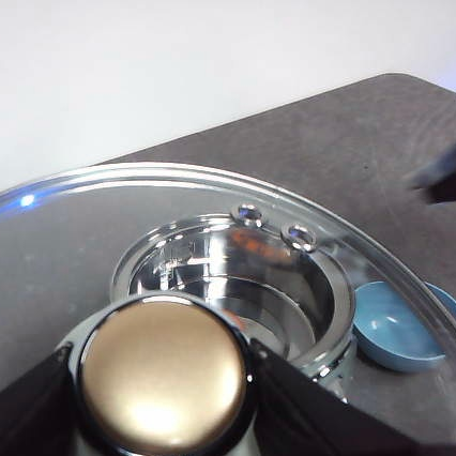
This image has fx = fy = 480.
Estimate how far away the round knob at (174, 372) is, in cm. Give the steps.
Actual span ≈ 3.6 cm
Edge pixels: (87, 405), (238, 348)
Span in the image = sqrt((238 - 87)^2 + (405 - 348)^2) = 161 px
Distance = focal length * actual span / span in the image = 480 * 3.6 / 161 = 10.7 cm
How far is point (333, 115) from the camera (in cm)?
100.0
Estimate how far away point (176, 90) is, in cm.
92.8
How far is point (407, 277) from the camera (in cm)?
19.1
